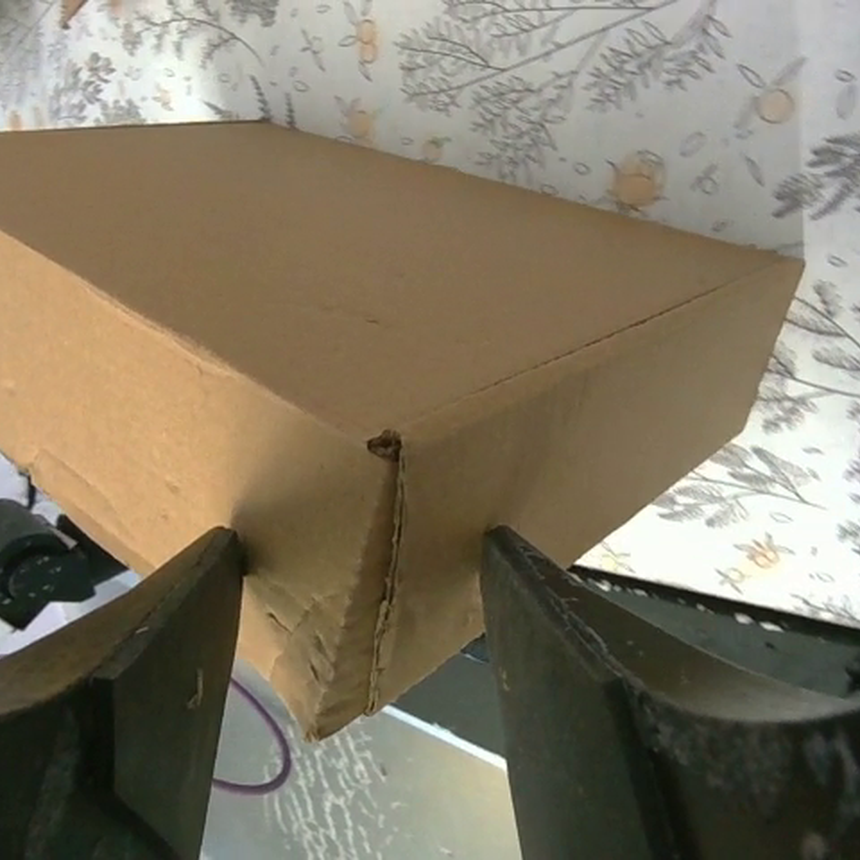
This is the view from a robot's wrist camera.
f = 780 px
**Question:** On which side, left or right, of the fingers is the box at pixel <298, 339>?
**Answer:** Left, that's it.

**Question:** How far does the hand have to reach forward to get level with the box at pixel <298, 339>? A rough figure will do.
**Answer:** About 0.03 m along the axis.

